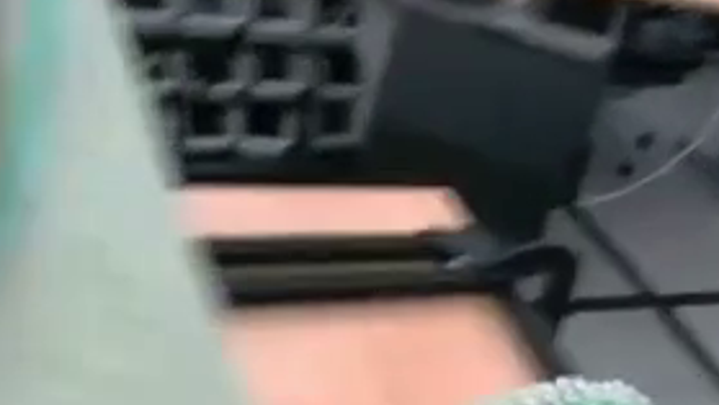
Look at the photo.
Weighing the surface at [588, 354] against the surface at [395, 230] for camera distance, the nearer is the surface at [395, 230].
Weighing the surface at [215, 238] against the surface at [640, 176] for camera distance, the nearer is the surface at [215, 238].
Weighing the surface at [642, 300] against the surface at [295, 248] for camera distance, the nearer is the surface at [295, 248].
The image puts the surface at [269, 104] at a depth of 7.8 feet.
The distance of the surface at [269, 104] from the surface at [642, 300] is about 3.9 feet.
As the crow flies, the surface at [640, 176] to the surface at [588, 354] is 4.0 feet.
